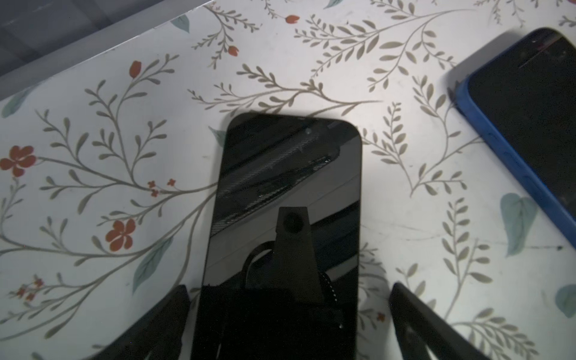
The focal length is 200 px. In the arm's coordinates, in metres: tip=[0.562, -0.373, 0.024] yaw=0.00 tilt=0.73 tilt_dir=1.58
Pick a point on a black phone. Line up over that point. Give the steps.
Black phone: at (289, 174)
Spot straight below the gripper: (287, 293)
Gap right in the picture ≈ 0.001 m
Gap up in the picture ≈ 0.055 m
Picture right, in the arm's axes = (cos(yaw), sin(yaw)) = (cos(0.00), sin(0.00)) = (1.000, 0.000)
Picture up, in the arm's axes = (-sin(yaw), cos(yaw)) = (0.000, 1.000)
Move = gap right * picture right + gap up * picture up = 0.001 * (1.000, 0.000) + 0.055 * (0.000, 1.000) = (0.001, 0.055) m
Target = tip + move = (0.562, -0.373) + (0.001, 0.055) = (0.563, -0.318) m
Length of the move = sqrt(0.001^2 + 0.055^2) = 0.055 m
Lined up before the move (within 0.02 m)? 0.055 >= 0.02, so no
